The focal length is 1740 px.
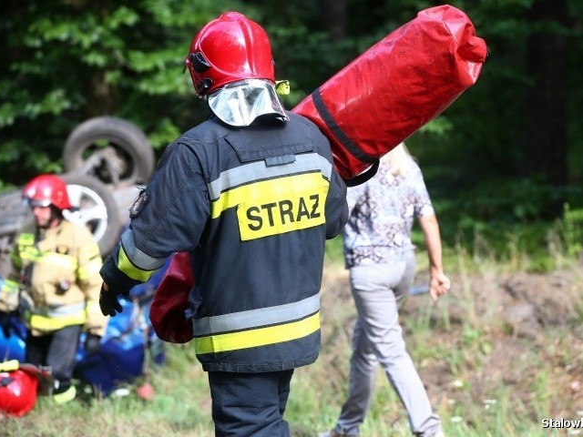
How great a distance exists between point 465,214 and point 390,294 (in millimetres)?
11329

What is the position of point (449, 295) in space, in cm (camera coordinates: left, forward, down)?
(-131, 1440, 64)

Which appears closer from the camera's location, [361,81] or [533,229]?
[361,81]

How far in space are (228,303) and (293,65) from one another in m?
15.2

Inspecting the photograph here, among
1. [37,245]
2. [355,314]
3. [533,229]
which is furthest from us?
[533,229]

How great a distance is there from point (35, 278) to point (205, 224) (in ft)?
18.5

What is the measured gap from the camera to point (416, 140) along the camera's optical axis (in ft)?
76.9

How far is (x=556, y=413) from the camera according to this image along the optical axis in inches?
435

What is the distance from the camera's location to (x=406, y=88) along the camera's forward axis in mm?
6665

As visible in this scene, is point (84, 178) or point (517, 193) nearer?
point (84, 178)

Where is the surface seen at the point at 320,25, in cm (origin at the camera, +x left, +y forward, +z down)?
(-50, 3029, -336)

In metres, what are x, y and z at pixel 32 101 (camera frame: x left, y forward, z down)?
(2.99, 20.04, -1.35)

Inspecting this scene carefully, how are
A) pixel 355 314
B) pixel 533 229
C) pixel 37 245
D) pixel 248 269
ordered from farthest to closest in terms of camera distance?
1. pixel 533 229
2. pixel 355 314
3. pixel 37 245
4. pixel 248 269

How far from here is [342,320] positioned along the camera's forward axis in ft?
47.2

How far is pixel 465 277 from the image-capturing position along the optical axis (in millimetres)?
14232

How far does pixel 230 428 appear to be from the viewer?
627cm

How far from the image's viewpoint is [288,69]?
21.0 meters

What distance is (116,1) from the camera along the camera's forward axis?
1992 cm

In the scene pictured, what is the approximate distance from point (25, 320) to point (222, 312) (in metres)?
5.87

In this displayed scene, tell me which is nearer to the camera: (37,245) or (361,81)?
(361,81)

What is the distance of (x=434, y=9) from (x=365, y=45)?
13.9 m

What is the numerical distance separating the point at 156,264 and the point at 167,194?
0.28m

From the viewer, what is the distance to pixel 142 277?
6129 millimetres
